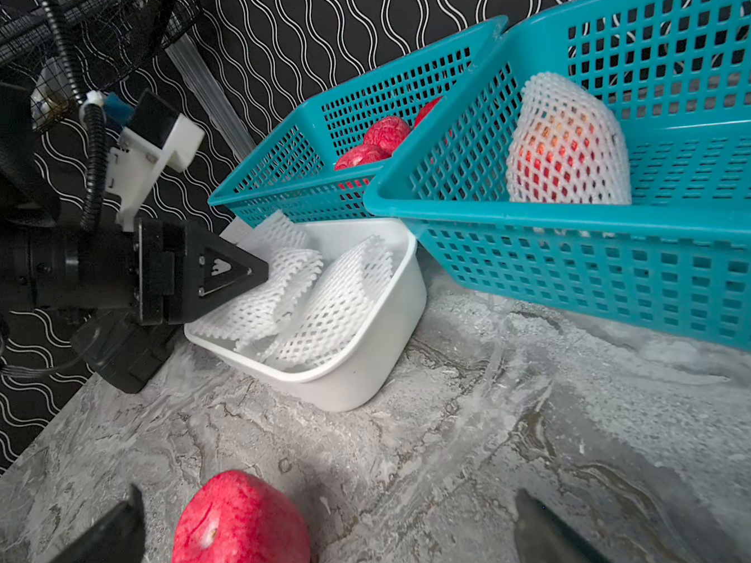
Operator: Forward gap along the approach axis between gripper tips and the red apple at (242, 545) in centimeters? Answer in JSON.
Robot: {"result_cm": 6.0}
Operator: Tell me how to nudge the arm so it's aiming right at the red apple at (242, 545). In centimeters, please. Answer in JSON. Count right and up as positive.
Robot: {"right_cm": -4.8, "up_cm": -10.1}
